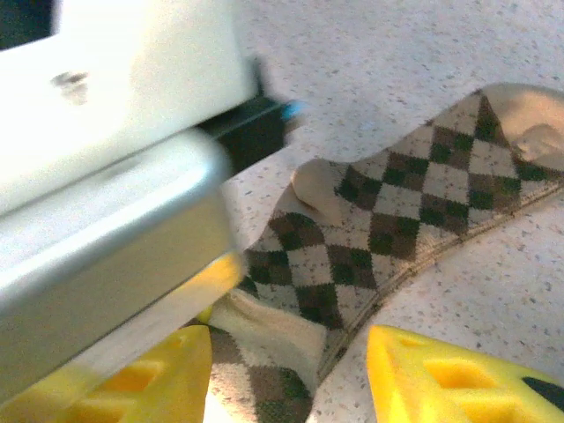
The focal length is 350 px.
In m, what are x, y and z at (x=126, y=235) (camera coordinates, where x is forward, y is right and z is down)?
(0.038, -0.017, 0.002)

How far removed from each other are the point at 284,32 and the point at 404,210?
21.7 cm

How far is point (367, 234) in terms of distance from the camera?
202 mm

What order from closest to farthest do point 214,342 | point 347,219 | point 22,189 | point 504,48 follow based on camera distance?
point 22,189, point 214,342, point 347,219, point 504,48

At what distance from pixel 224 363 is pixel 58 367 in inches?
3.84

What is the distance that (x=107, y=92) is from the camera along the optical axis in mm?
41

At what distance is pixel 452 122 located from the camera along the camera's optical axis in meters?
0.223

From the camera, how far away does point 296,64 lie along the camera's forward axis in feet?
0.965

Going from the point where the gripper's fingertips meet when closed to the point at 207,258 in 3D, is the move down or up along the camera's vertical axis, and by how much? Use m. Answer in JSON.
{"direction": "up", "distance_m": 0.028}

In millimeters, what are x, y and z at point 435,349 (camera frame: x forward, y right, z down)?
(74, 33, 29)

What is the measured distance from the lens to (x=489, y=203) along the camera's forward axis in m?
0.194

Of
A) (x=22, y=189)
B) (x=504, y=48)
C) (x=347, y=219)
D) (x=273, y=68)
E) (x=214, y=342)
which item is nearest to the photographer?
(x=22, y=189)

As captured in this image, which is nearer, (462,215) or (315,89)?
(462,215)

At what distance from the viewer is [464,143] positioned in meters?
0.214

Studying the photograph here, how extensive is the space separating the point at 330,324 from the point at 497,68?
0.211 meters

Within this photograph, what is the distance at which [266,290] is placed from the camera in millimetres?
194

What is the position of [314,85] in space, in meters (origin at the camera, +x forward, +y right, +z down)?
(0.277, 0.025, -0.105)

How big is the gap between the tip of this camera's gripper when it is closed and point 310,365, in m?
0.059

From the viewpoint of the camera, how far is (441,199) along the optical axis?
0.202 metres

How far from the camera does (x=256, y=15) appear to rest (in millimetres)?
345

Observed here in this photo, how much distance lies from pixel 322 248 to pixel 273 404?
0.093 meters

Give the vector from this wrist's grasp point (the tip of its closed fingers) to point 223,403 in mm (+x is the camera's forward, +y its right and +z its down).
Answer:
(36, -24, 36)

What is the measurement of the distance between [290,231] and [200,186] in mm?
170

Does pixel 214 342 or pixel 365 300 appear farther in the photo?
pixel 365 300

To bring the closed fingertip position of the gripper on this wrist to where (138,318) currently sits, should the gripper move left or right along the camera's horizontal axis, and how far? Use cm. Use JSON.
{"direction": "left", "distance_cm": 2.1}

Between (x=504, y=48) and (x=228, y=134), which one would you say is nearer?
(x=228, y=134)

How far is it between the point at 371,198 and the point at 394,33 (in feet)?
0.527
